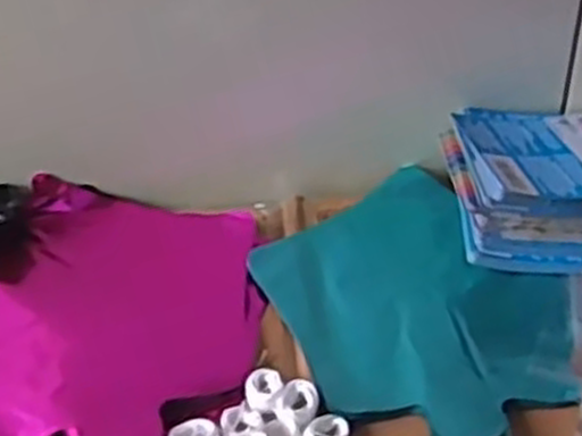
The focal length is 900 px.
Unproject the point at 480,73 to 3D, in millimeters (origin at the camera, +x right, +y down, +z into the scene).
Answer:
(154, -118, 715)

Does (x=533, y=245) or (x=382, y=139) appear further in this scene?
(x=382, y=139)

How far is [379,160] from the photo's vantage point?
741 millimetres

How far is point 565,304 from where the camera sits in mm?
618

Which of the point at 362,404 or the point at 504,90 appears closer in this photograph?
the point at 362,404

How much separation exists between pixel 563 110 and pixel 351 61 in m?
0.181

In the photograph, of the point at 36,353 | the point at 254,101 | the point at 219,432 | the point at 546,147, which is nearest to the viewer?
the point at 219,432

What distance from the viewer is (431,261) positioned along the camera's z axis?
669 mm

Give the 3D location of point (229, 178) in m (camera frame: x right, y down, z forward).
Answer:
(-0.048, -0.032, 0.744)

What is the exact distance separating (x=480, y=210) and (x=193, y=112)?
246 mm

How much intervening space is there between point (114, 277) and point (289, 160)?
171 millimetres

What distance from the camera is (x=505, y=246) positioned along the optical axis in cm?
64.4

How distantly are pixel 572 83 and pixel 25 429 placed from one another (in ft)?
1.533

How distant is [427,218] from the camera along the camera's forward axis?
27.95 inches

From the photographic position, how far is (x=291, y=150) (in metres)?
0.745

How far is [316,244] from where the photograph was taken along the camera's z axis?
678 millimetres

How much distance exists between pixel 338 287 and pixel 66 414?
0.192 metres

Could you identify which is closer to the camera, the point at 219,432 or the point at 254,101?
the point at 219,432

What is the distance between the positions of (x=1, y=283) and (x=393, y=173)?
0.985 feet

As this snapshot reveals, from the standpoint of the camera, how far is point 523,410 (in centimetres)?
54.7

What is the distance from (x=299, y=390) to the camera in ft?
1.830

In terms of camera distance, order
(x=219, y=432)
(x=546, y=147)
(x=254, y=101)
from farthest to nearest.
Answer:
(x=254, y=101) > (x=546, y=147) > (x=219, y=432)

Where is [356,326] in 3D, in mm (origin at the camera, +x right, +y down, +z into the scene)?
(45, 72, 609)
